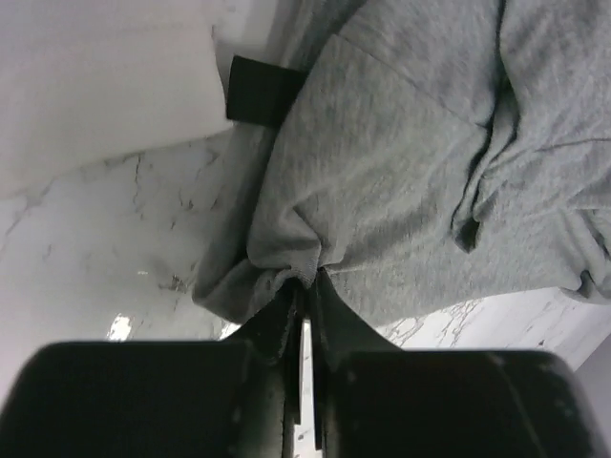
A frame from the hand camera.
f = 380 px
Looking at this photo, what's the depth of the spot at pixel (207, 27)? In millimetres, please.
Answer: 91 mm
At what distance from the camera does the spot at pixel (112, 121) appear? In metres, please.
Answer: 0.087 m
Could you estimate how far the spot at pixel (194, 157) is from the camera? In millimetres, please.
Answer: 108 mm
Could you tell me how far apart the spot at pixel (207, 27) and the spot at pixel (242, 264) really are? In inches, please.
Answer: 3.0 in
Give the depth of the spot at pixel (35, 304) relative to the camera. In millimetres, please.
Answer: 107 mm
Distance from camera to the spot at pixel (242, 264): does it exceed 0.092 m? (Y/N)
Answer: Y
